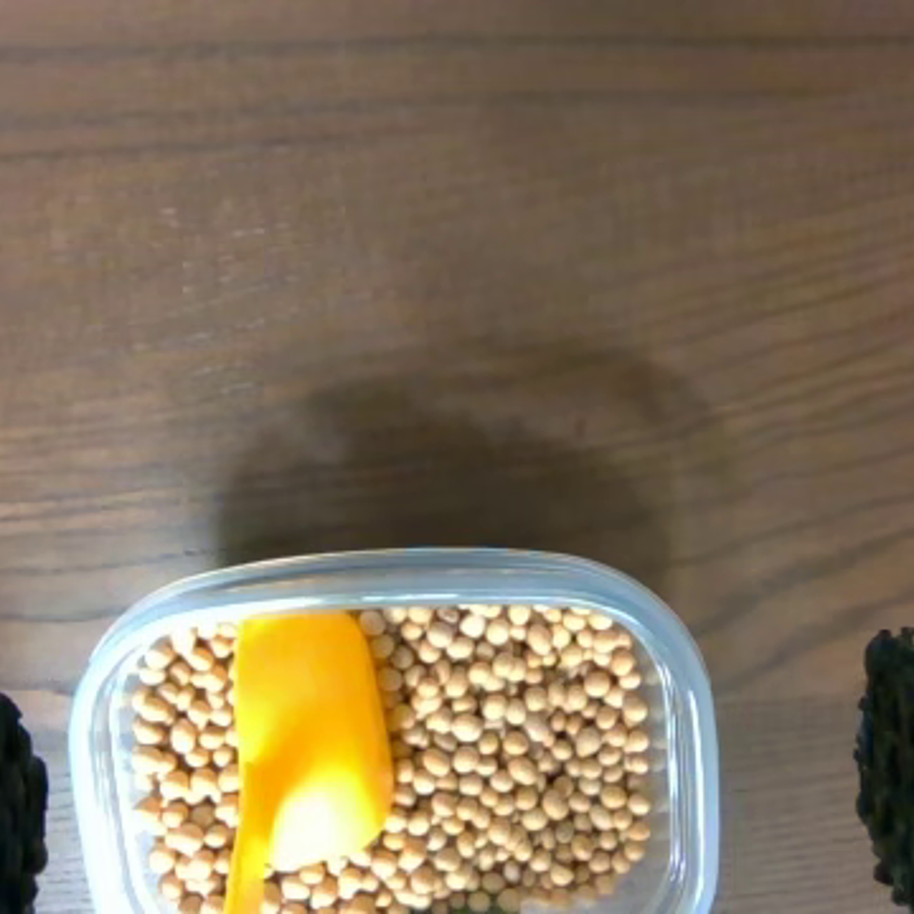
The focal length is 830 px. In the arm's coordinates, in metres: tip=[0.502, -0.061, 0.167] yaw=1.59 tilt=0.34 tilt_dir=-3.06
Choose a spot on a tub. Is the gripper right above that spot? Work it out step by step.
Tub: pixel (404, 572)
Going straight down, the gripper lands at: (431, 558)
Offset right in the image ≈ -0.006 m
Offset up in the image ≈ -0.004 m
Image right, in the arm's axes = (cos(yaw), sin(yaw)) = (cos(1.59), sin(1.59)) = (-0.019, 1.000)
Image up, in the arm's axes = (-sin(yaw), cos(yaw)) = (-1.000, -0.019)
Move = offset right * image right + offset up * image up = -0.006 * (-0.019, 1.000) + (-0.004) * (-1.000, -0.019) = (0.004, -0.006) m
New position = tip + move = (0.502, -0.061) + (0.004, -0.006) = (0.506, -0.067) m
Length of the move = sqrt(0.004^2 + (-0.006)^2) = 0.007 m
Lined up (within 0.02 m)? 0.007 < 0.02, so yes
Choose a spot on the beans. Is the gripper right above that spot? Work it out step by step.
Beans: pixel (531, 747)
Going straight down, the gripper lands at: (431, 558)
Offset right in the image ≈ 0.027 m
Offset up in the image ≈ -0.057 m
Image right, in the arm's axes = (cos(yaw), sin(yaw)) = (cos(1.59), sin(1.59)) = (-0.019, 1.000)
Image up, in the arm's axes = (-sin(yaw), cos(yaw)) = (-1.000, -0.019)
Move = offset right * image right + offset up * image up = 0.027 * (-0.019, 1.000) + (-0.057) * (-1.000, -0.019) = (0.056, 0.028) m
New position = tip + move = (0.502, -0.061) + (0.056, 0.028) = (0.558, -0.033) m
Length of the move = sqrt(0.056^2 + 0.028^2) = 0.063 m
Lined up (within 0.02 m)? 0.063 >= 0.02, so no
